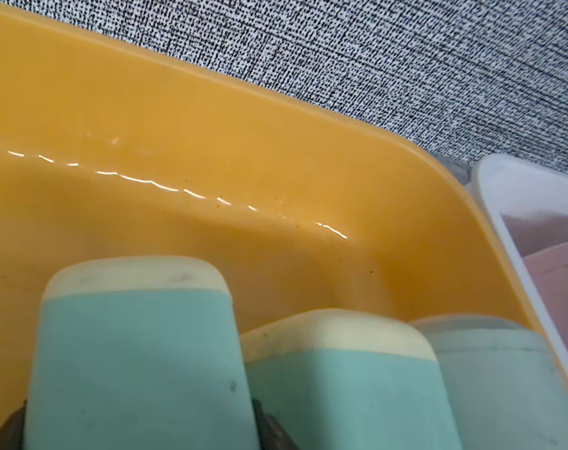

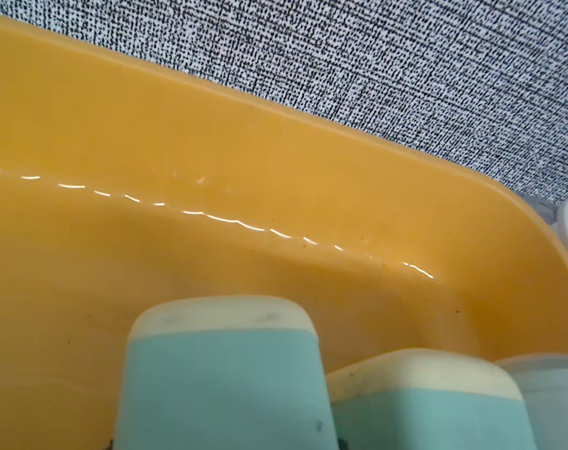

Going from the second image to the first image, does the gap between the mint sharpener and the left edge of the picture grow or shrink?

shrink

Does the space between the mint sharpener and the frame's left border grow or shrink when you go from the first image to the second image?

grow

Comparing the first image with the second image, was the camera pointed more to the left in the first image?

no

